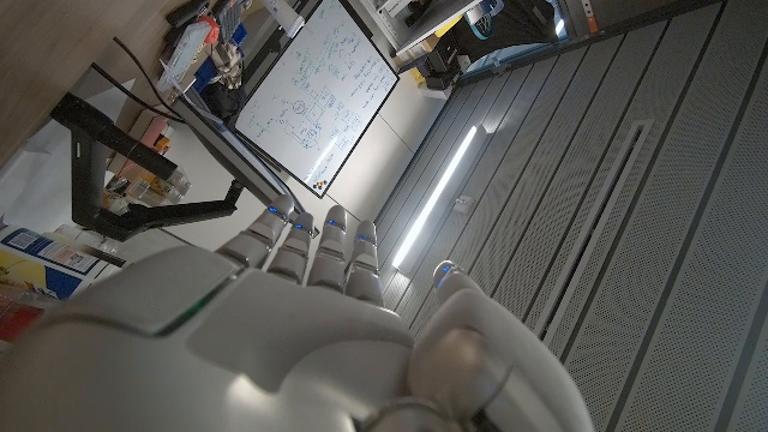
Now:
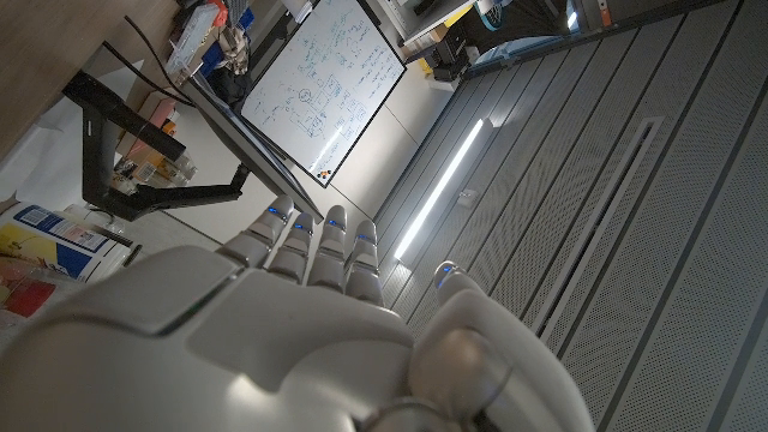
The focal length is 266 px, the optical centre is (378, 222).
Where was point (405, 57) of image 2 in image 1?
[397, 66]
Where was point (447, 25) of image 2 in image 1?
[437, 36]
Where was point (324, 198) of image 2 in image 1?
[320, 208]
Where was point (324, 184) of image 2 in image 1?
[320, 194]
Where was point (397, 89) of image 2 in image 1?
[391, 98]
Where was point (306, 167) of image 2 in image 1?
[302, 178]
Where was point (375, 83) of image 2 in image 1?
[368, 93]
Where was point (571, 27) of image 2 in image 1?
[559, 34]
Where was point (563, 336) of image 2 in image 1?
[564, 341]
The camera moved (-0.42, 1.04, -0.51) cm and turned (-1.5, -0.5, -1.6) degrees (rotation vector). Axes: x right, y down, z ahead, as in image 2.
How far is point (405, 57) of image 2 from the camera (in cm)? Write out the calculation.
In image 1: (397, 66)
Lens distortion: small, but non-square pixels can throw off triangulation
Depth by eye: about 221.4 cm
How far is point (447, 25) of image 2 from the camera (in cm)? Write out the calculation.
In image 1: (437, 36)
Lens distortion: small, but non-square pixels can throw off triangulation
Depth by eye: about 188.3 cm
